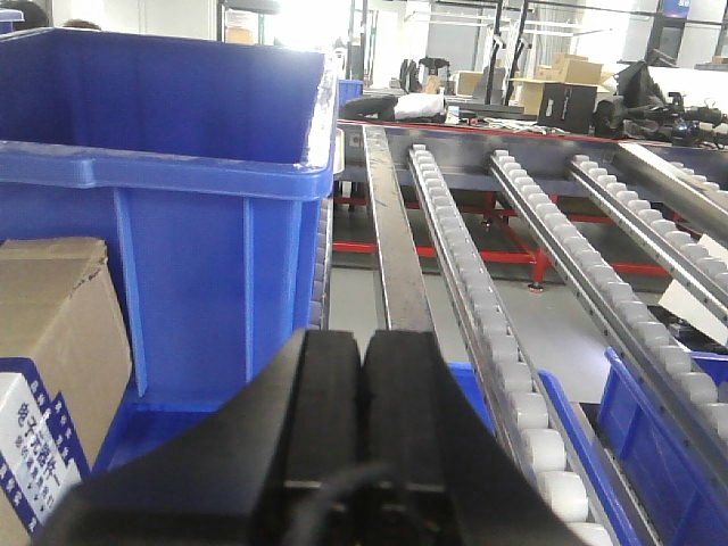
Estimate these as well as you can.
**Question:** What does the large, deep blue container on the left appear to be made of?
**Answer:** It appears to be made of plastic.

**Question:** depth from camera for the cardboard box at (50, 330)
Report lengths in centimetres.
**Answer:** 25.8 cm

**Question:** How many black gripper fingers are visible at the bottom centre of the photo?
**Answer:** Two

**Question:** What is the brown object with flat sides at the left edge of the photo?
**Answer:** A cardboard box

